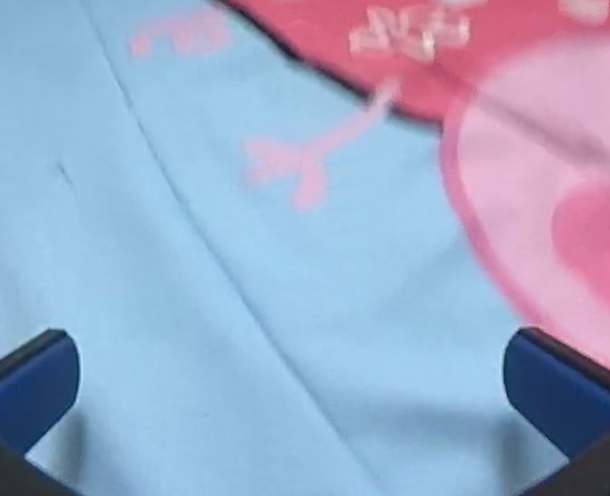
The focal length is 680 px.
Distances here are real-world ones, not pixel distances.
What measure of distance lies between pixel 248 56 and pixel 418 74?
63mm

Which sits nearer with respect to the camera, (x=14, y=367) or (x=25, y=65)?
(x=14, y=367)

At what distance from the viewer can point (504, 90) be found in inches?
9.13

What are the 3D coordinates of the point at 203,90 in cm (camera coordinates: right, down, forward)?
(-3.5, -5.4, 23.0)

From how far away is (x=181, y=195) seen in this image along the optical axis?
20.3cm

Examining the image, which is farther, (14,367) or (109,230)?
(109,230)

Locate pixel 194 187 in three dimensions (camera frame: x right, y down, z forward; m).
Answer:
(-0.034, -0.018, 0.205)

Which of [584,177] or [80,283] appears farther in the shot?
[584,177]

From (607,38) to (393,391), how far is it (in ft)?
0.592

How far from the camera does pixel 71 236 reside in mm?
194

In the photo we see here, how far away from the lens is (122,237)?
19.3 cm

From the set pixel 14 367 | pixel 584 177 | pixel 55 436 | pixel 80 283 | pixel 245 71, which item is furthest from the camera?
pixel 245 71

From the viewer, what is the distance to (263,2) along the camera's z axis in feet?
0.858

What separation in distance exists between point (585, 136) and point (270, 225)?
0.378 ft

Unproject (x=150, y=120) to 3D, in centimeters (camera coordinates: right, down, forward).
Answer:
(-5.2, -4.2, 22.1)

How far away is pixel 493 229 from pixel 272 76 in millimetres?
95

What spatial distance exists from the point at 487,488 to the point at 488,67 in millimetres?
153

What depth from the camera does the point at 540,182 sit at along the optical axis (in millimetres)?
209

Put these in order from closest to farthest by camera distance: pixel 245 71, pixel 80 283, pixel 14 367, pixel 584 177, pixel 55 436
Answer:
1. pixel 14 367
2. pixel 55 436
3. pixel 80 283
4. pixel 584 177
5. pixel 245 71

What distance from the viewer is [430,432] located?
16.4 cm

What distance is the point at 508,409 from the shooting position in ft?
0.547

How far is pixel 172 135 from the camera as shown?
0.714 feet

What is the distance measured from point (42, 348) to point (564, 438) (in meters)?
0.106
